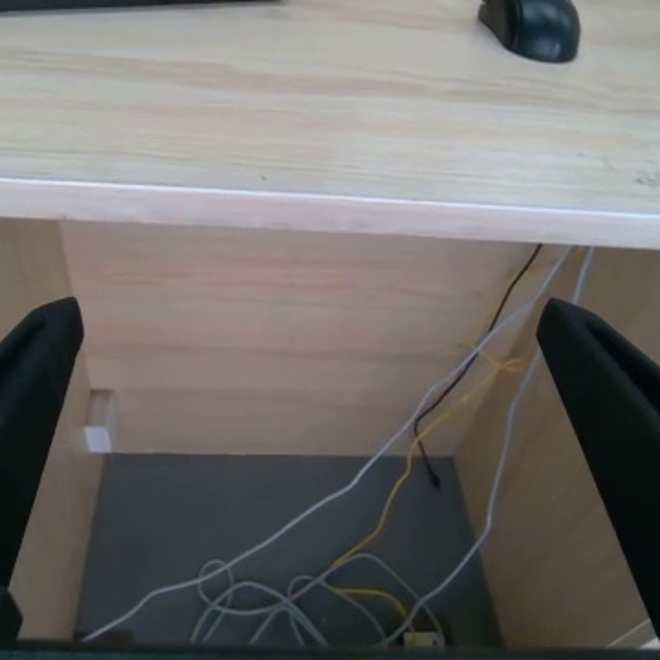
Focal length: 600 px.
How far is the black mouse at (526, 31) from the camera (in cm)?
37.5
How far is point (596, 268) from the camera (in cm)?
81.9
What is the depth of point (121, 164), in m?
0.261
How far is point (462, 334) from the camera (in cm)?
101.0
